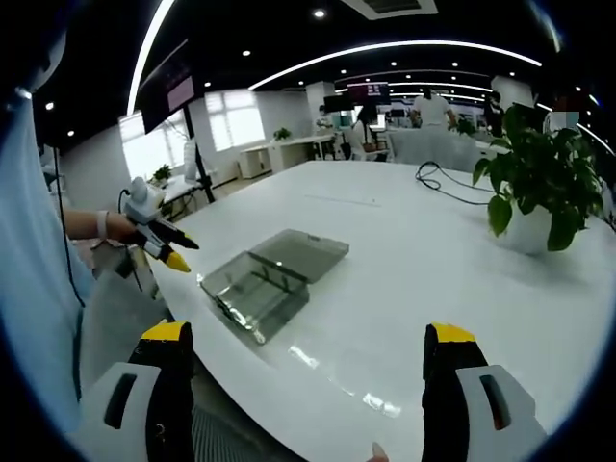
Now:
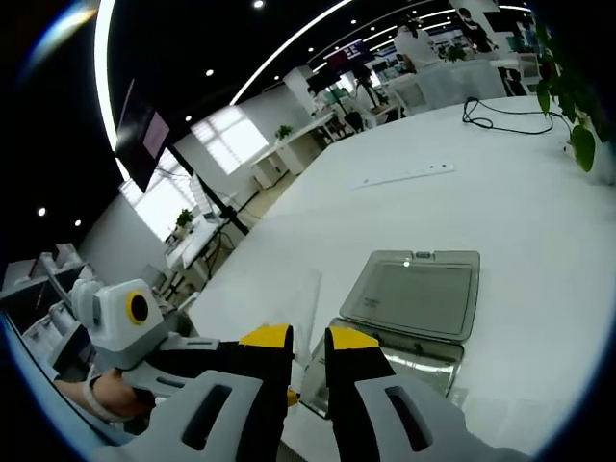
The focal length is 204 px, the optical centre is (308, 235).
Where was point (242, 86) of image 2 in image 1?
[267, 76]
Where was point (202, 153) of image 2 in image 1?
[204, 121]
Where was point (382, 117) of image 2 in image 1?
[372, 156]
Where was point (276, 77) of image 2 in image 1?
[301, 82]
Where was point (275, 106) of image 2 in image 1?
[286, 108]
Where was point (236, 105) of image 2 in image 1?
[253, 91]
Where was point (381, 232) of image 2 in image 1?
[303, 225]
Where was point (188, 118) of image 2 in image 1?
[207, 84]
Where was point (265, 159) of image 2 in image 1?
[255, 151]
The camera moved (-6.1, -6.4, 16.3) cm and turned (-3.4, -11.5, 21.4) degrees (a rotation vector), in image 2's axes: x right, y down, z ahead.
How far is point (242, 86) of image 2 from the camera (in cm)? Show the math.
In image 1: (267, 76)
Lens distortion: too large to triangulate
Depth ~ 399.6 cm
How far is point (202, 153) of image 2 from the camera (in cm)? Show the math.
In image 1: (204, 121)
Lens distortion: too large to triangulate
Depth ~ 421.1 cm
